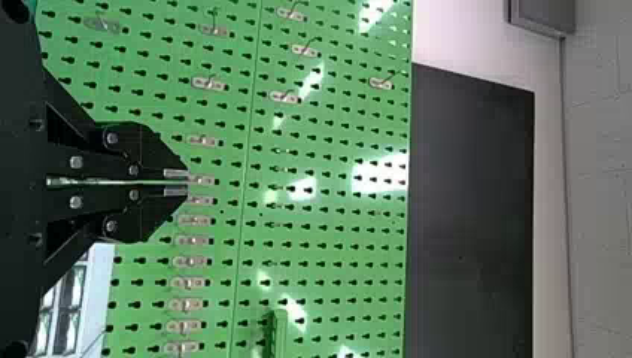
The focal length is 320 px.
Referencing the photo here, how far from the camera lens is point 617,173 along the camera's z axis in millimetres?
1197

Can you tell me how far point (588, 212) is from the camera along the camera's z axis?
127.6cm

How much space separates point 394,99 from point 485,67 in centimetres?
56.1

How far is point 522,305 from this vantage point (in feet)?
3.867

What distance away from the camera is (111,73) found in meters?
0.755

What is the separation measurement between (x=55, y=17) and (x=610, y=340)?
1.979 metres

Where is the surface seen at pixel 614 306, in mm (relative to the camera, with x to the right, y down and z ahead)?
(1098, 458, 1170)

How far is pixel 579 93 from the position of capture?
4.431 ft

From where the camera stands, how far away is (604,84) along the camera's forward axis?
1268 mm

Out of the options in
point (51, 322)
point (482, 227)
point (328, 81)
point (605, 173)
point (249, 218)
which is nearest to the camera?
point (51, 322)

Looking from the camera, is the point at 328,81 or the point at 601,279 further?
the point at 601,279

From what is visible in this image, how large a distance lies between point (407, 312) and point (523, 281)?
510 millimetres

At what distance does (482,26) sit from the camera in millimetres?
1305

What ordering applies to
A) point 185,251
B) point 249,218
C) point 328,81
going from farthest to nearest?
point 328,81
point 249,218
point 185,251

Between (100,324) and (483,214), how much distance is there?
1176 millimetres

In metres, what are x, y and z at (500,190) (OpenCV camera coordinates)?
(0.683, 0.033, 1.181)

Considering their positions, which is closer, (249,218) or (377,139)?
(249,218)

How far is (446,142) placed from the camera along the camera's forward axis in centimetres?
111.9

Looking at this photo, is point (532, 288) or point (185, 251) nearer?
point (185, 251)

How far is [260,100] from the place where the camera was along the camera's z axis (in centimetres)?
86.5

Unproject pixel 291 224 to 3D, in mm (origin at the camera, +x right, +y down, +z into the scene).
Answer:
(-64, 116, 868)

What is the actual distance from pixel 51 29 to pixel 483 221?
136.7cm

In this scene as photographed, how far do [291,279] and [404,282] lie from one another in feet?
1.320
